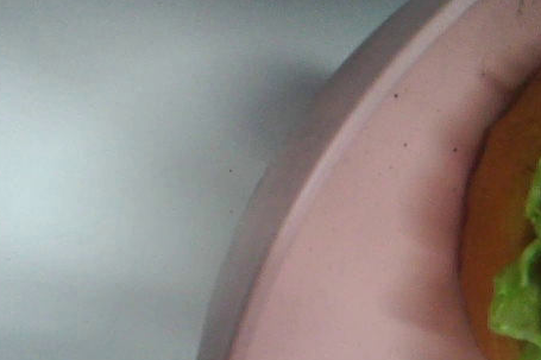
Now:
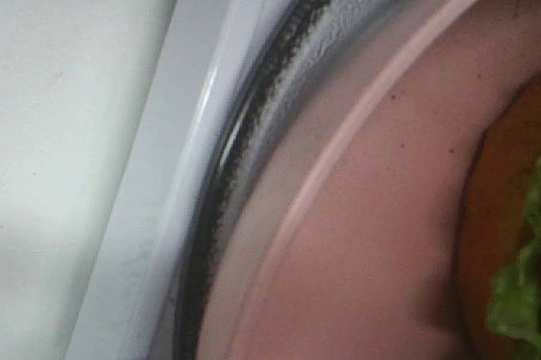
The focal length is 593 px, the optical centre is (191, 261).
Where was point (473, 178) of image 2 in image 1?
moved
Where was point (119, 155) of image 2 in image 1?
hidden
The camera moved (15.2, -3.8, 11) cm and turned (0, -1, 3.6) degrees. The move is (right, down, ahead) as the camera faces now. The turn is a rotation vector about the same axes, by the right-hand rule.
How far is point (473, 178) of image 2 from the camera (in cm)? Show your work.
Match in image 1: it moved, so can't triangulate
Depth by eye ~ 13.5 cm
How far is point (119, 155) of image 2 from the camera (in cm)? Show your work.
Match in image 1: hidden, so can't triangulate
Depth by eye ~ 17.8 cm
